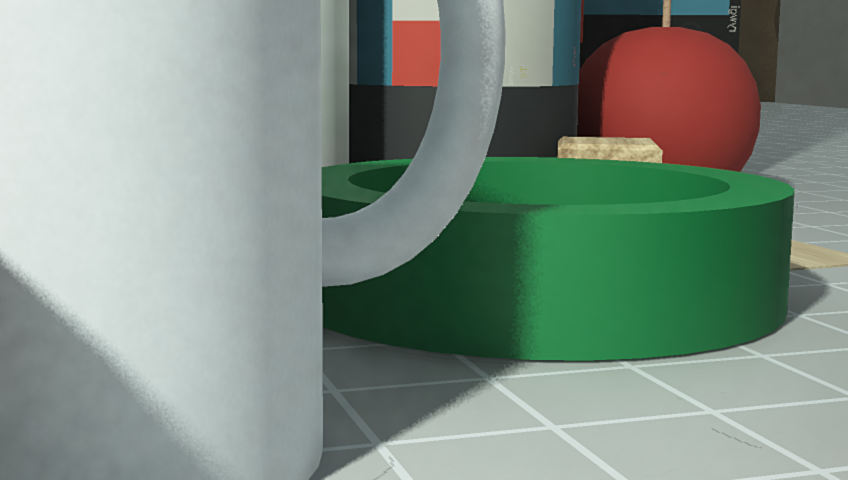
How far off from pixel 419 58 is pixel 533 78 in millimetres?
32

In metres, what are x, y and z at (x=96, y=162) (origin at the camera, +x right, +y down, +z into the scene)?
(-0.031, -0.007, 0.109)

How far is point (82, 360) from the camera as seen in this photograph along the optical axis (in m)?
0.111

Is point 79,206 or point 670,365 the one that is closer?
point 79,206

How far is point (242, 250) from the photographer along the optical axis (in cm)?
12.1

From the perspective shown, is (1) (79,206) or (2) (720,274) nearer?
(1) (79,206)

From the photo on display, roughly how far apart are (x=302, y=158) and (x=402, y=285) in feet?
0.223

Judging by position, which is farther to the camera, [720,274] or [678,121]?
[678,121]

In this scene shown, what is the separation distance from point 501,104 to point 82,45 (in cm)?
21.3

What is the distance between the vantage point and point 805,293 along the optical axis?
0.247 m

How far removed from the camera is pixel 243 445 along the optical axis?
0.407 feet

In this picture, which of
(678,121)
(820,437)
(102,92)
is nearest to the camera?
(102,92)

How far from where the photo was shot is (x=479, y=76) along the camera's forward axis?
171 mm

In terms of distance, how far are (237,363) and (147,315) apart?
0.50 inches

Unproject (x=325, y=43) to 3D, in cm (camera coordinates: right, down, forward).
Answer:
(-2.3, -4.7, 27.8)

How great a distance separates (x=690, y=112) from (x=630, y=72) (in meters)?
0.022

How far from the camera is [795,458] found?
0.483 feet

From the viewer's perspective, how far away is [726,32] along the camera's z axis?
430 mm

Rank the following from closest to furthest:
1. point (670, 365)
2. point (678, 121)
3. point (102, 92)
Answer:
point (102, 92) → point (670, 365) → point (678, 121)

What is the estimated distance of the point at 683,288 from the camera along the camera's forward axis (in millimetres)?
193

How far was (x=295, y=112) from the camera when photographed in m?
0.128

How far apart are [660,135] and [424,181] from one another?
0.199m

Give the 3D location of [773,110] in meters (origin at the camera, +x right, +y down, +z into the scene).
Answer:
(0.301, -0.112, 1.005)
